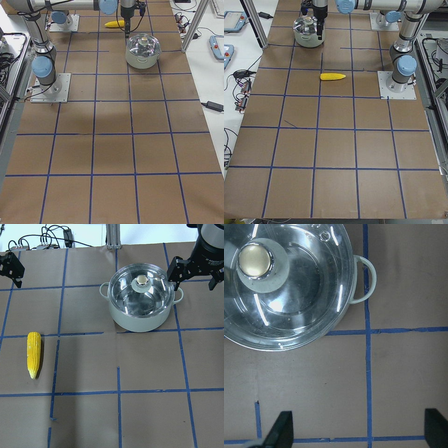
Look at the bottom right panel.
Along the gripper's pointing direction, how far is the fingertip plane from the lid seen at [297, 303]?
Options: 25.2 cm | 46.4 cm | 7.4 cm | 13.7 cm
25.2 cm
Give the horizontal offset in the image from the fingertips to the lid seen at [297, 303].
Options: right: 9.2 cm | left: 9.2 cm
left: 9.2 cm
